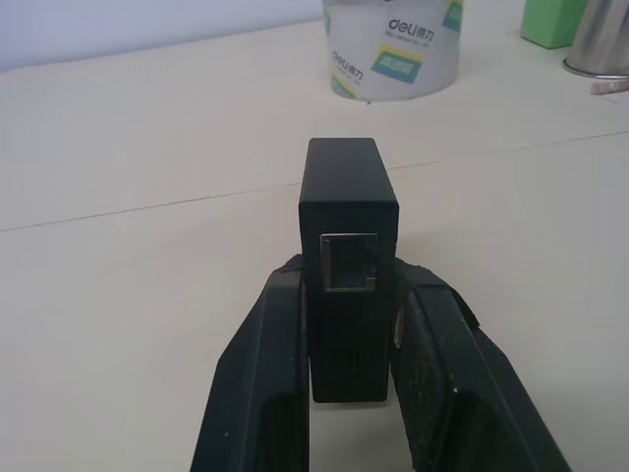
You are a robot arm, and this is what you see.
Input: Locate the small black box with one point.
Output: (345, 250)
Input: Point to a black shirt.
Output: No black shirt in this image.
